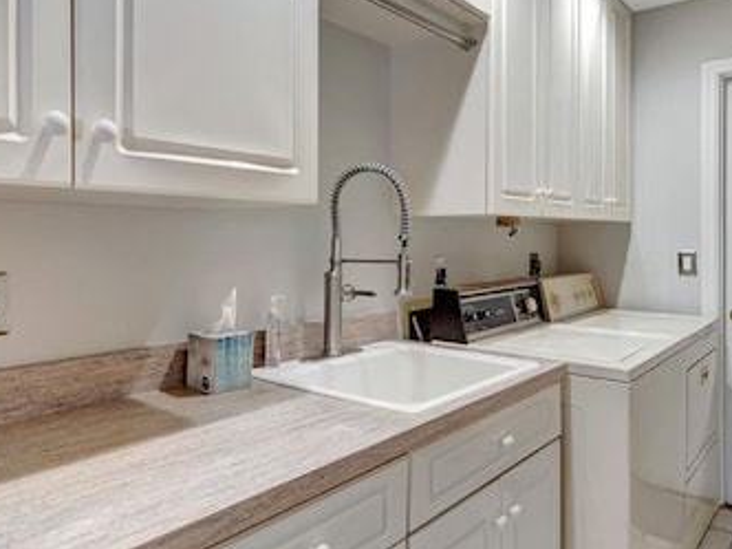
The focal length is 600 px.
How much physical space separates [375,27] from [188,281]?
99 centimetres

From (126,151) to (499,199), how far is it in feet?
4.08

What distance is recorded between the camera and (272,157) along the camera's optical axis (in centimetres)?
115

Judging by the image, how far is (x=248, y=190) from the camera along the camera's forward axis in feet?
3.68

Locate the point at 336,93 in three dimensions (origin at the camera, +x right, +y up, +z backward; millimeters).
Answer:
(-91, 564, -1798)

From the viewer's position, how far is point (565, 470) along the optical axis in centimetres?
178

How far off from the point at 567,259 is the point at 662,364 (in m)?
1.31

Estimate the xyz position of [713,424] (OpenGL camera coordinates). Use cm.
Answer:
(149, -63, -267)

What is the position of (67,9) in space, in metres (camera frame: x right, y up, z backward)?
(-0.43, 0.38, -0.82)

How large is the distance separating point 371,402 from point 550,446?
26.7 inches

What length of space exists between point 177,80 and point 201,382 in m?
0.68

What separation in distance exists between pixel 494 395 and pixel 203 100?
88 centimetres

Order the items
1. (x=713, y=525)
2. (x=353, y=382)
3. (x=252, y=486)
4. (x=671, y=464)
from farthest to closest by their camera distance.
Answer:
(x=713, y=525) > (x=671, y=464) > (x=353, y=382) > (x=252, y=486)

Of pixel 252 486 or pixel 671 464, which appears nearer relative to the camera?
pixel 252 486

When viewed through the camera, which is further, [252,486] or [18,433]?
[18,433]

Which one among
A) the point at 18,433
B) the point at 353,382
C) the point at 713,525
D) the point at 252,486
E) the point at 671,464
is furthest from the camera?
the point at 713,525

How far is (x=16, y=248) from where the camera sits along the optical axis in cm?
113

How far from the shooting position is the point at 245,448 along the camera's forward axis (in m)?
1.02

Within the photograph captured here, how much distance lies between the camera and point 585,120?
2402mm

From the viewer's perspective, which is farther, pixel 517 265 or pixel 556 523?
pixel 517 265

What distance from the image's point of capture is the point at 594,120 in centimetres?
249

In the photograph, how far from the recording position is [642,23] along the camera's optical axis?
2.87m

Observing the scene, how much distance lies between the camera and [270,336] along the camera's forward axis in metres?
1.56
